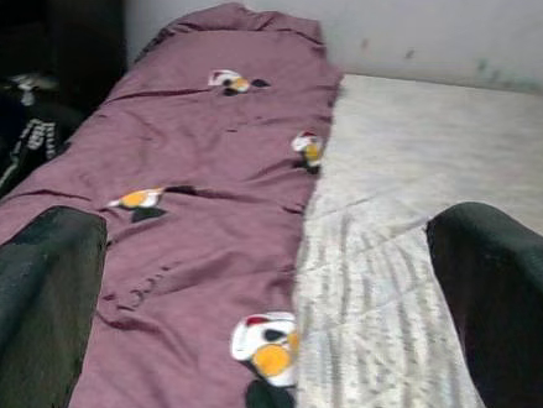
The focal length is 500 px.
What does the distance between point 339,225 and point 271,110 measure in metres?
0.343

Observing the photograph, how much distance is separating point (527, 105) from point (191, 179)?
864mm

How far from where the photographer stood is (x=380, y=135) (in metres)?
1.017

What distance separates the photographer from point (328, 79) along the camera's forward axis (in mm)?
1136

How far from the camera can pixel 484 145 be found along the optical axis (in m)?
1.011

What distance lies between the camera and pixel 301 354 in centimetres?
54.6

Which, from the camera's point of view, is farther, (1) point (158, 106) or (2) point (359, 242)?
(1) point (158, 106)

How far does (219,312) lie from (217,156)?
1.158 feet

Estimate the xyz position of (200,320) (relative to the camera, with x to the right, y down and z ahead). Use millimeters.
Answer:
(-76, 125, 543)

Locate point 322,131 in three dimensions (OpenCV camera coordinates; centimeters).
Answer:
(9.6, -13.8, 97.3)

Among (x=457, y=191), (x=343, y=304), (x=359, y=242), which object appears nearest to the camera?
(x=343, y=304)

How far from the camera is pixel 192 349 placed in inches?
20.10

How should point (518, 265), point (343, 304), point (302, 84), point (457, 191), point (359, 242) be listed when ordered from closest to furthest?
1. point (518, 265)
2. point (343, 304)
3. point (359, 242)
4. point (457, 191)
5. point (302, 84)

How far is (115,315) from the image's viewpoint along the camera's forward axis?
1.742 ft

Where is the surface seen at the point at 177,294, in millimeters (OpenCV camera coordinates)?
(-105, 102, 566)

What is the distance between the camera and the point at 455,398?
0.517m

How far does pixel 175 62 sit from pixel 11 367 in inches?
44.02

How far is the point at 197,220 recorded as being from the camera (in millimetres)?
689

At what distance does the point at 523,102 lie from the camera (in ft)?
4.043

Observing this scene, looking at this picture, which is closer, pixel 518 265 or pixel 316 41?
pixel 518 265

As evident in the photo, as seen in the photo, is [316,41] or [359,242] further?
[316,41]

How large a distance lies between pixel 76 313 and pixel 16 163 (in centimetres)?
116.3

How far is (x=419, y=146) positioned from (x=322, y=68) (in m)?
0.310
